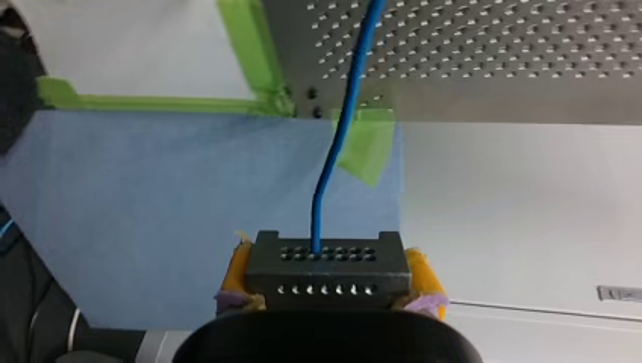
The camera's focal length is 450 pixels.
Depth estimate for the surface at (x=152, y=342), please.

110.4 centimetres

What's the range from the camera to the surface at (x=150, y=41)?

48.5 centimetres

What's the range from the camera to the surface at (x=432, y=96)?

47.5 centimetres

